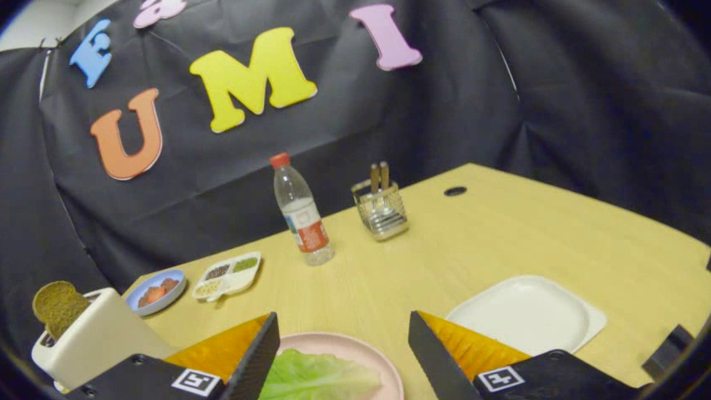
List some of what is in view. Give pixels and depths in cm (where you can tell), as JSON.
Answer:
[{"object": "wire holder", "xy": [380, 208]}, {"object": "small blue dish", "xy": [155, 291], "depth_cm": 48.3}, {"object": "pale wooden table", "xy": [477, 244], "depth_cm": 38.7}, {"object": "white toaster", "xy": [88, 343]}, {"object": "white divided tray", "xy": [228, 275], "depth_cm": 51.0}, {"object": "clear plastic bottle", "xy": [302, 214]}]

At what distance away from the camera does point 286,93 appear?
0.755m

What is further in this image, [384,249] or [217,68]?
[217,68]

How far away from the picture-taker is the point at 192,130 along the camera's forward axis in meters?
0.720

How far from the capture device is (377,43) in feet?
2.440

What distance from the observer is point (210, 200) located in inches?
30.63

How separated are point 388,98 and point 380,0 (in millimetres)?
456

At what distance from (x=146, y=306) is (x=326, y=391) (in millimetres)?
499

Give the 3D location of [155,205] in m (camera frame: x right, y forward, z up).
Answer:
(-0.676, 0.728, -0.025)

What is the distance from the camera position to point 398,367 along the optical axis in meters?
0.220

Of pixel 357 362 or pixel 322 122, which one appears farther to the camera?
pixel 322 122

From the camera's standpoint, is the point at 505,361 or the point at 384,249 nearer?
the point at 505,361

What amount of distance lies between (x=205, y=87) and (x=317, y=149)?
0.453 metres

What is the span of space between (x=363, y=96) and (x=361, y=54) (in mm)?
170

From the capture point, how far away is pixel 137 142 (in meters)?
0.670

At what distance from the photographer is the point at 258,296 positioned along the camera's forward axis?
0.430 meters

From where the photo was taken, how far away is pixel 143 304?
435 millimetres

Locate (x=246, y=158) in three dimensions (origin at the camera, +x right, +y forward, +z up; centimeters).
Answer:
(-33.6, 77.9, 14.8)
